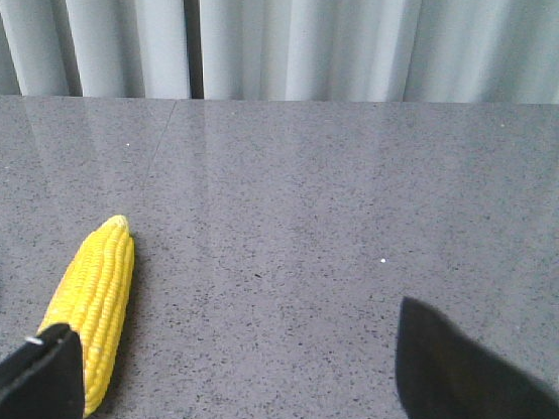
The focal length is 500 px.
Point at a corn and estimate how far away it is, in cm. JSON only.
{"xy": [89, 301], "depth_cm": 31.7}
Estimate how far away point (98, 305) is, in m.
0.32
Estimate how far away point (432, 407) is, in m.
0.10
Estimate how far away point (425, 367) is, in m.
0.10
